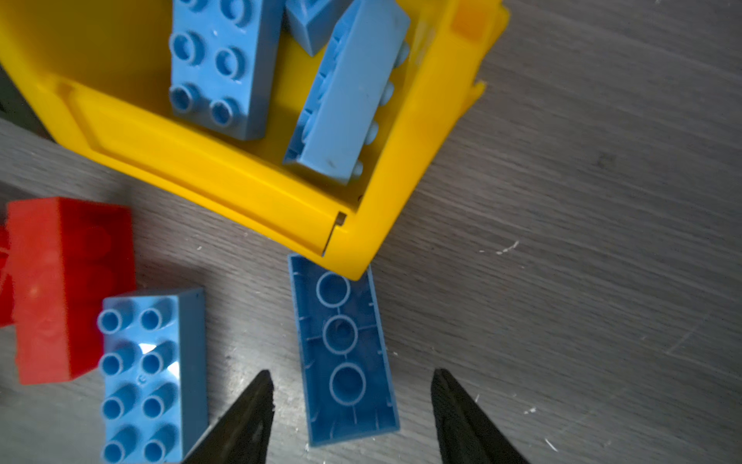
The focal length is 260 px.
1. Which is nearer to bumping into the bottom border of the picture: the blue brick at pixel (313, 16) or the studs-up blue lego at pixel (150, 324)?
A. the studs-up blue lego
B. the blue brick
A
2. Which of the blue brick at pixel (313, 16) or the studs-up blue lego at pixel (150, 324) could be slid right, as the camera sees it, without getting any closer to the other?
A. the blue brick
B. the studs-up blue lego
A
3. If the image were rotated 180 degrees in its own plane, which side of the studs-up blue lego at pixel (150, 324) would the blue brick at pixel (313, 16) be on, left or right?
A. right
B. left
B
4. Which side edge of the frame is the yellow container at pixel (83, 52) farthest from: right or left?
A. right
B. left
A
